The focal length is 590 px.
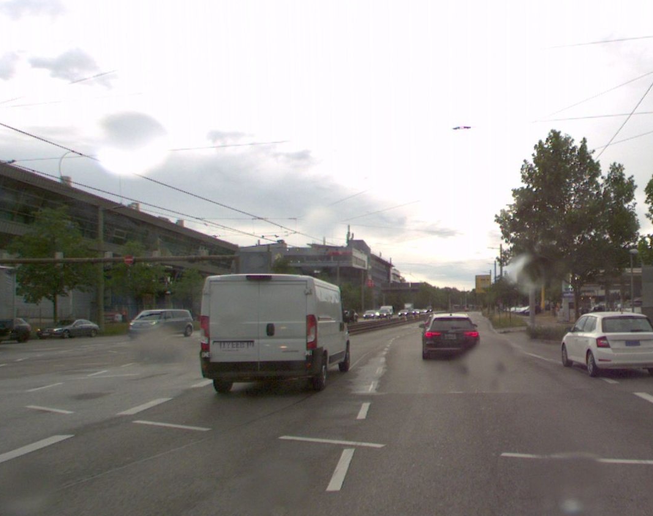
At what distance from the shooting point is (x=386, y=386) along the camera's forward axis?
12.0 m

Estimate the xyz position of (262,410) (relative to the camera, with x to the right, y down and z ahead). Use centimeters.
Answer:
(-93, 250, 1055)

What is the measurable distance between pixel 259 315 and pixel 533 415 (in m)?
5.24

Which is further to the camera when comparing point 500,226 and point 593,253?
point 500,226

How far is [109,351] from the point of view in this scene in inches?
1223

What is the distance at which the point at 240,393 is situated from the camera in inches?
479

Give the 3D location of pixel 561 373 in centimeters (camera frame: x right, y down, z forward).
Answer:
(535, 261, 1272)

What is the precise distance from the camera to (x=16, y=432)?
945 centimetres

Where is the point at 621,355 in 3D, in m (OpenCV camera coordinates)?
(6.01, 1.95, 11.07)

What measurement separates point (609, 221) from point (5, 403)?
88.6 ft

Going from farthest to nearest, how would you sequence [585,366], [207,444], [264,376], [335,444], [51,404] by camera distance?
[585,366] > [51,404] > [264,376] > [207,444] > [335,444]

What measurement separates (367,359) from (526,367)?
223 inches

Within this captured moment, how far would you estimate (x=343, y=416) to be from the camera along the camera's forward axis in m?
9.01

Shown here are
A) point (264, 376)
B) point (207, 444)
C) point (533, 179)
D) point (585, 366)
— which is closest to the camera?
point (207, 444)

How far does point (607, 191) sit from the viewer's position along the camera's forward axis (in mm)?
28798

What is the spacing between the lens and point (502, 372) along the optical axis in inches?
539

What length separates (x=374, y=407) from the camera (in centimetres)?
963

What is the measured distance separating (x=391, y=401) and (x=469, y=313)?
738cm

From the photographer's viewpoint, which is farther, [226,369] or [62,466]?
[226,369]

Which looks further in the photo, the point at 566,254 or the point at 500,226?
the point at 500,226

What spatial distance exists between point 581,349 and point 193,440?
28.9ft

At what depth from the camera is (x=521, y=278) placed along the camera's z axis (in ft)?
194

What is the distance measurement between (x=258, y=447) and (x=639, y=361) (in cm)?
793
